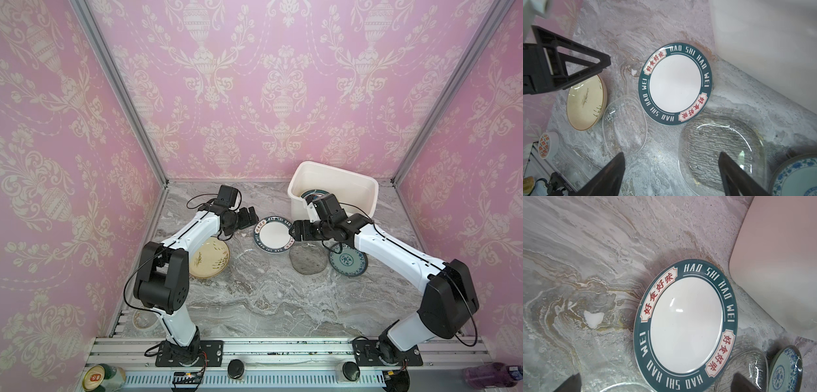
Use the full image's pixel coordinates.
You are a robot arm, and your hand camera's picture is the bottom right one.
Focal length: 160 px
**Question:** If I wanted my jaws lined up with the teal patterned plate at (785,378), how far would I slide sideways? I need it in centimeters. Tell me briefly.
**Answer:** Probably 31.2 centimeters right.

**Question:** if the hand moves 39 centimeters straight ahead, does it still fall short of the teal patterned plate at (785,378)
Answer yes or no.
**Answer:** no

